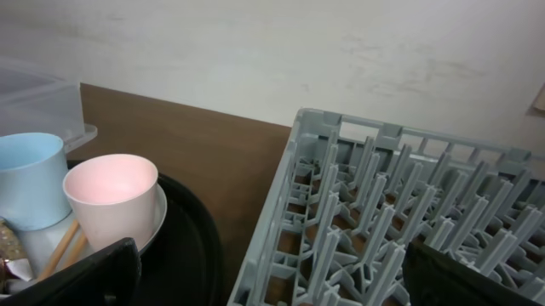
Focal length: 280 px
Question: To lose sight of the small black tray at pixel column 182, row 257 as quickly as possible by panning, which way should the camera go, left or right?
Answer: right

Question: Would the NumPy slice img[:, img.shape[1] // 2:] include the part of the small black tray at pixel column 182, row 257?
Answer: no

